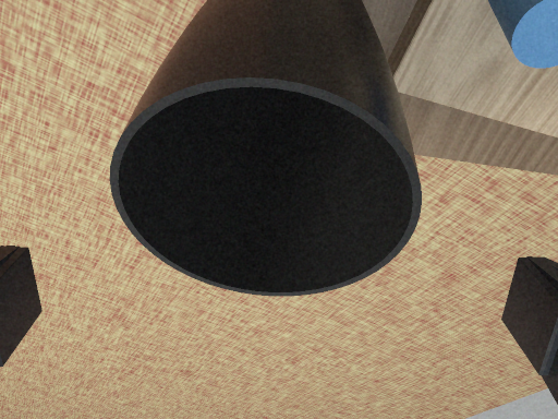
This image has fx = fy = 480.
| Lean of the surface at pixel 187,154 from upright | 5° |
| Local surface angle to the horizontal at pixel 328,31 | 86° |
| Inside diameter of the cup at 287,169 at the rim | 79 mm |
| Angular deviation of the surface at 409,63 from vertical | 89° |
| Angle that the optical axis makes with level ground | 43° |
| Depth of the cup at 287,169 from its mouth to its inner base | 115 mm |
